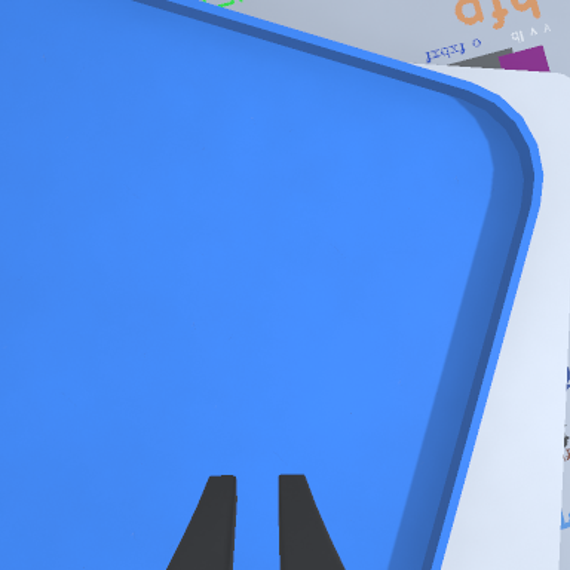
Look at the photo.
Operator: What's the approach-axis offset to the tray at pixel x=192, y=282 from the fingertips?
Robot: 94 mm more.
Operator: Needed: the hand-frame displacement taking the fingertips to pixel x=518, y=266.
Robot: You'd move 99 mm to the right, 16 mm up and 89 mm forward.
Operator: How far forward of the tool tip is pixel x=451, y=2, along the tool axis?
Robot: Roughly 150 mm ahead of the tips.
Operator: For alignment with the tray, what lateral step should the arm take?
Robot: 27 mm to the left to line up with the tray.
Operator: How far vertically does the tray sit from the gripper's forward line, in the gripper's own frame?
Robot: Roughly 9 mm up.
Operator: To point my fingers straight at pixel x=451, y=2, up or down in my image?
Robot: Shift up, then it points at pixel x=451, y=2.
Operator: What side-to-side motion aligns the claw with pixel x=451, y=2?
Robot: Maybe 80 mm to the right.
